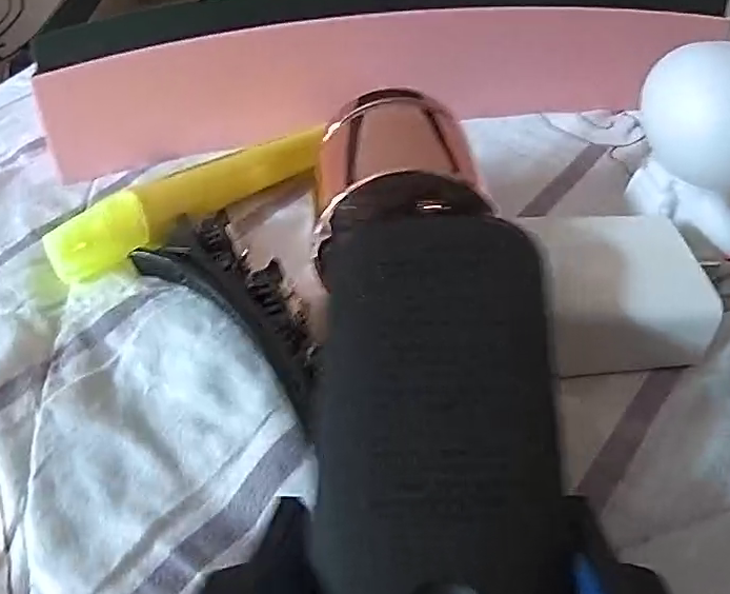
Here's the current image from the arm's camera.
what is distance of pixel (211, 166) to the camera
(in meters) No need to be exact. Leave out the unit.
0.20
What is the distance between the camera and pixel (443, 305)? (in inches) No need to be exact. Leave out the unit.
5
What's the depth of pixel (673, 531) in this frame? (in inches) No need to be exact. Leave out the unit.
4
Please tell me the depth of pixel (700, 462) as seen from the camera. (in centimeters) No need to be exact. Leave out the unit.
12
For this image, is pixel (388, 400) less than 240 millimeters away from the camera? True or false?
True.
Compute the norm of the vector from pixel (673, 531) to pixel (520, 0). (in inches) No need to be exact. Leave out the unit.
8
